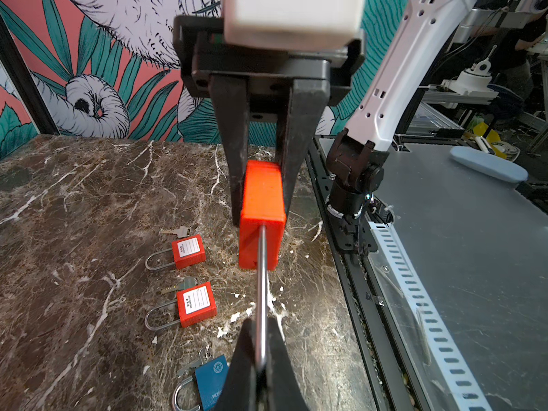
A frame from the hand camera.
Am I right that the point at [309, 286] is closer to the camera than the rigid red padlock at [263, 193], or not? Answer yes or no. No.
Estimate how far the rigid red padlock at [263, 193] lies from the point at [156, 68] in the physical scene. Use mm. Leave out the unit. 620
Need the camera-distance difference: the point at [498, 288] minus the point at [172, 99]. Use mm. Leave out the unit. -218
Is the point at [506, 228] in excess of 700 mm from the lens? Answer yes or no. No.
